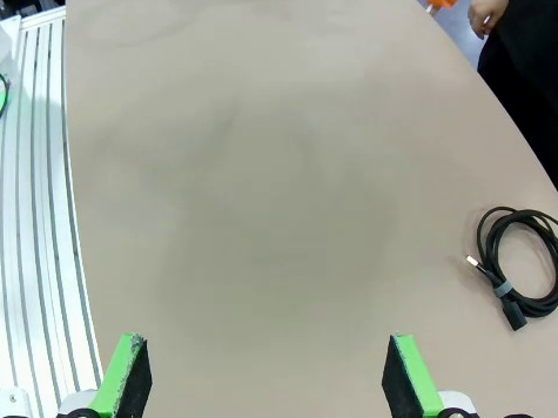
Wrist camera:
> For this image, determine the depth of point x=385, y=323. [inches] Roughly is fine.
16
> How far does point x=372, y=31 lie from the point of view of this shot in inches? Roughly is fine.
24
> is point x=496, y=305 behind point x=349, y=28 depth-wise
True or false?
False
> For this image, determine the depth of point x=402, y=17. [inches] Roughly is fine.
25
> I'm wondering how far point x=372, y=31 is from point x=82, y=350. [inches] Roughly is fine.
25
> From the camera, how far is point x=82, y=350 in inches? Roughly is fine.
19
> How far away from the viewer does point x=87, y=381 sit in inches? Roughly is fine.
18
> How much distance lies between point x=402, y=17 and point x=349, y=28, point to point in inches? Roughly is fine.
5
